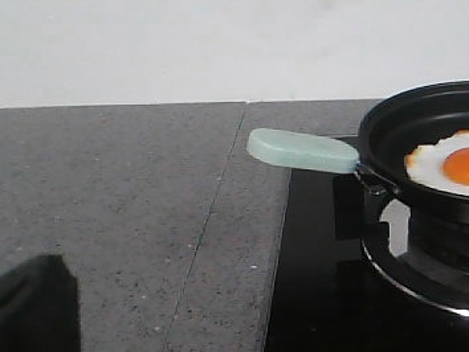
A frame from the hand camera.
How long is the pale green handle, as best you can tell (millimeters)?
about 63 millimetres
